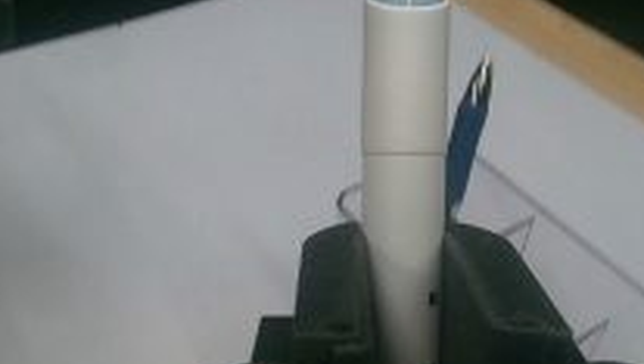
Hey, which is nearer the camera, the spot at (14,101) or the spot at (175,23)? The spot at (14,101)
Hey, which is nearer the camera, the spot at (266,113) or the spot at (605,45)? The spot at (266,113)
Hey, which is nearer the camera, the spot at (42,203) or the spot at (511,10)? The spot at (42,203)
How far into the scene is the spot at (70,213), counting from the camera in centimeters? Roughly 37.7 cm
How distant is the spot at (266,113) from the spot at (511,10) in centimeters? Roughly 28.3 cm
How far are the spot at (70,213) and the spot at (175,23) from each other in centimeters? Roughly 21.2 cm
